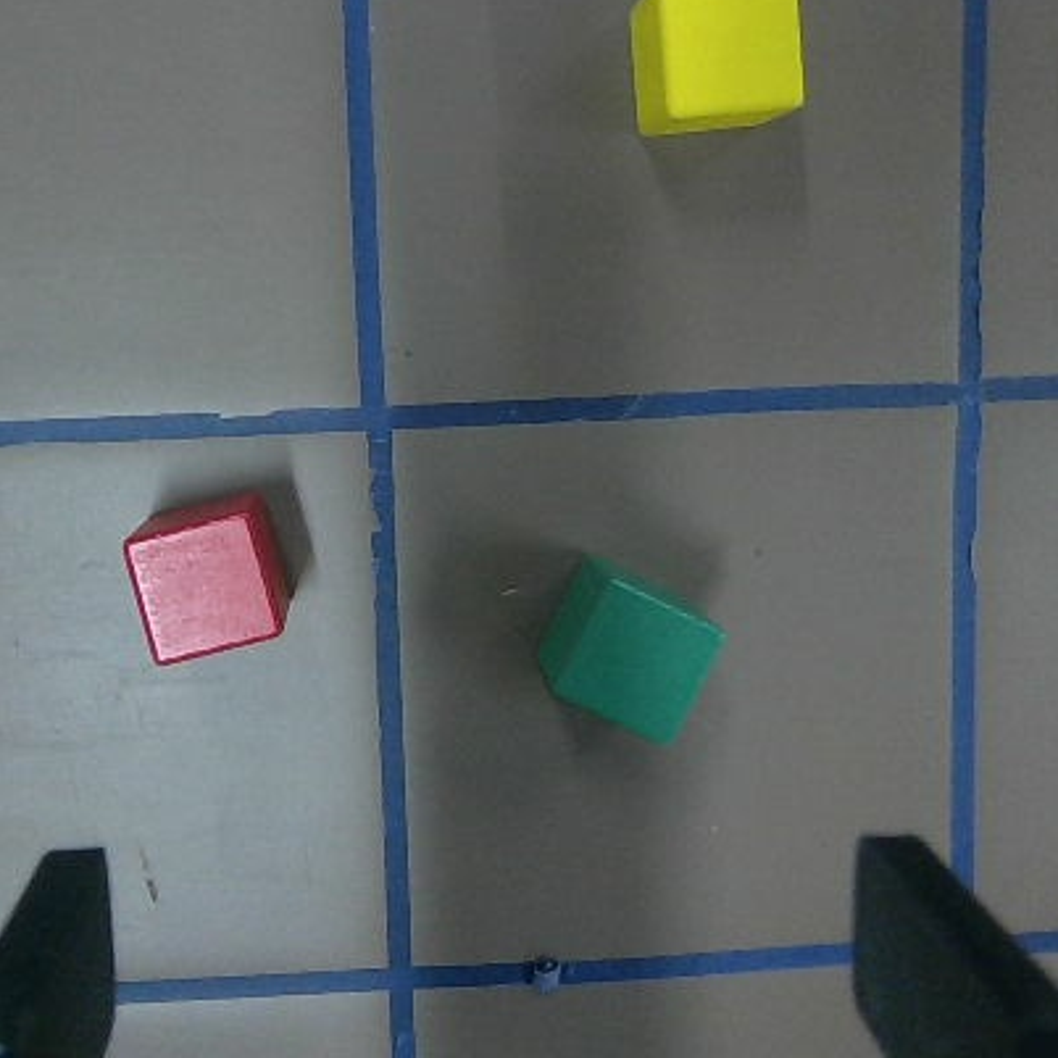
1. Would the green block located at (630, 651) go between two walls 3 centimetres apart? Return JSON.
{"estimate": false}
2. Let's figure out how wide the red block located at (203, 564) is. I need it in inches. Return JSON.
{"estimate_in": 2.1}
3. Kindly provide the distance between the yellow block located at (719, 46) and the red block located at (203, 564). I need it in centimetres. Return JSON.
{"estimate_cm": 25.9}
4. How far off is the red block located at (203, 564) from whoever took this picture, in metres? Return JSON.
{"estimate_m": 0.439}
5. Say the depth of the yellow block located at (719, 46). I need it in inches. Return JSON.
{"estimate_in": 16.8}
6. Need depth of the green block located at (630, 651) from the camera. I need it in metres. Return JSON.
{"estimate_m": 0.447}
